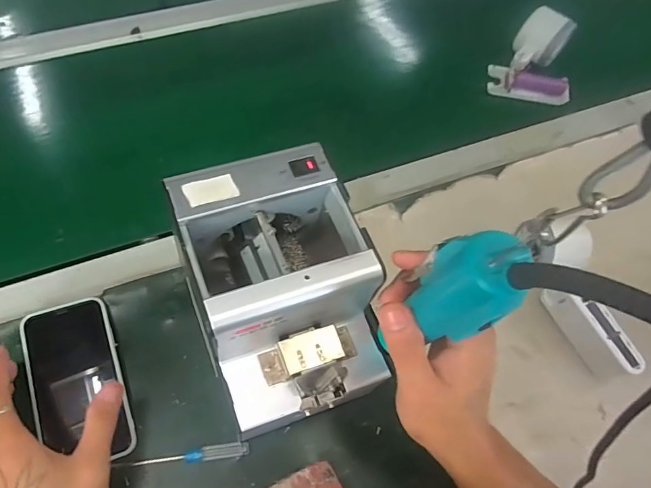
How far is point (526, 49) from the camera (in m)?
0.55
